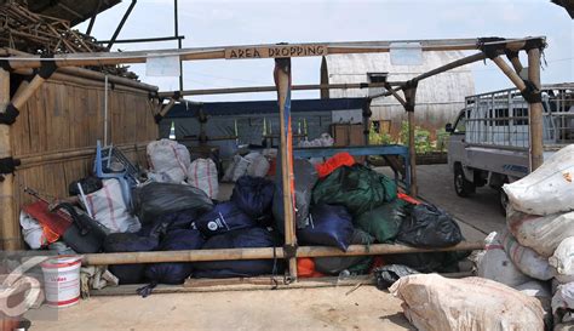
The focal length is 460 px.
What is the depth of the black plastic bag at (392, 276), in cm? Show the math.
Edge pixels: (377, 287), (414, 269)
Real span ≈ 34.8 cm
Apparent span = √((414 - 377)² + (287 - 269)²) = 41 px
Depth = focal length × real span / apparent span = 460 × 34.8 / 41 = 390.4 cm
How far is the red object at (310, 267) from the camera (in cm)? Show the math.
Edge pixels: (297, 274), (322, 274)
Real span ≈ 23.0 cm
Apparent span = 322 - 297 = 25 px
Depth = focal length × real span / apparent span = 460 × 23.0 / 25 = 423.2 cm
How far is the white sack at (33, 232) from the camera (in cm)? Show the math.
Edge pixels: (23, 211), (33, 249)
Real span ≈ 35.4 cm
Apparent span = √((33 - 23)² + (249 - 211)²) = 39 px
Depth = focal length × real span / apparent span = 460 × 35.4 / 39 = 417.5 cm
